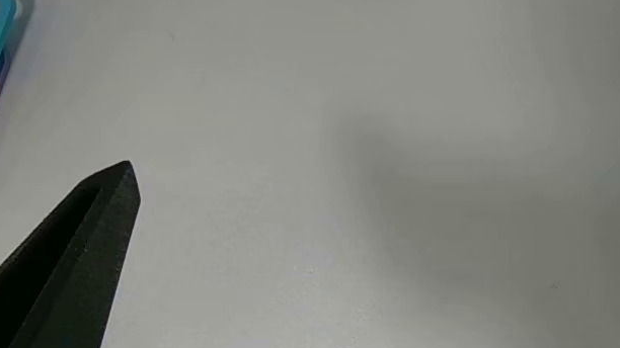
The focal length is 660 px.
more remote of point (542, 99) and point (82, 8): point (82, 8)
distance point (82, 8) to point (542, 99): 7.2 inches
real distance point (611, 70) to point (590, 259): 2.6 inches
